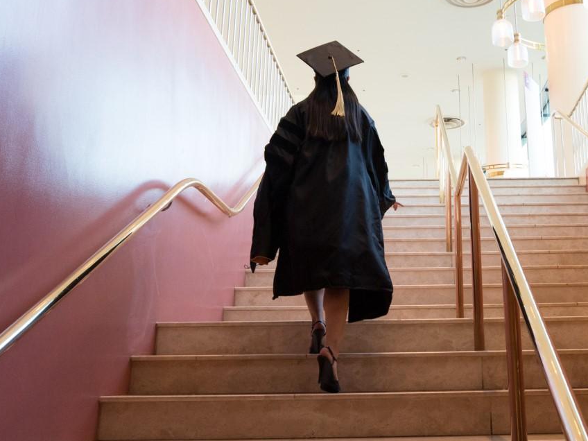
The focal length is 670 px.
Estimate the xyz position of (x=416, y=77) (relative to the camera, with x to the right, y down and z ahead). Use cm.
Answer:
(235, -272, 1282)

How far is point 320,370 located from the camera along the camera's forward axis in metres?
2.51

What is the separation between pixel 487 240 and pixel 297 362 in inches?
98.9

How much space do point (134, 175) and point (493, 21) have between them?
9243mm

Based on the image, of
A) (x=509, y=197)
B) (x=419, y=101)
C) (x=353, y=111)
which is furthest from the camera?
(x=419, y=101)

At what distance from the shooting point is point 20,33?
84.3 inches

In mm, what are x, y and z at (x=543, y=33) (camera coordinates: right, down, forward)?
(4164, -3132, 10957)

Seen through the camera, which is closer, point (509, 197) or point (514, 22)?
point (509, 197)

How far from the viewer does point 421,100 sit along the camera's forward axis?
45.6 ft

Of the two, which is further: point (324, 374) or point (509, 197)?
point (509, 197)

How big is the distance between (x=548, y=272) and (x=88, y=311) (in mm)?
2739

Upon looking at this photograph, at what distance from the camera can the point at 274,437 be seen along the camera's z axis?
232 cm

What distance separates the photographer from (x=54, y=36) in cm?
235

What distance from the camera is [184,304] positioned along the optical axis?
343 centimetres

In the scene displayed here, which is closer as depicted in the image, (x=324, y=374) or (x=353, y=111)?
(x=324, y=374)

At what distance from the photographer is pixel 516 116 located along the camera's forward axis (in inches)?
487

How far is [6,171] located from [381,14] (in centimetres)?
935

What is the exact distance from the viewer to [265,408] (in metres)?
2.36

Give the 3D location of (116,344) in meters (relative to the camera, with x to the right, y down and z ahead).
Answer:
(-0.66, 0.48, 2.68)

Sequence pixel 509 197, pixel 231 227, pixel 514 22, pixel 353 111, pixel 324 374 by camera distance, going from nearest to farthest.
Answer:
1. pixel 324 374
2. pixel 353 111
3. pixel 231 227
4. pixel 509 197
5. pixel 514 22

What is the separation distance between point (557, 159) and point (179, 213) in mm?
6447

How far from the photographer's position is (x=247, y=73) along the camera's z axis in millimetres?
5043

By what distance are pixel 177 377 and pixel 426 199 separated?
3.93 m
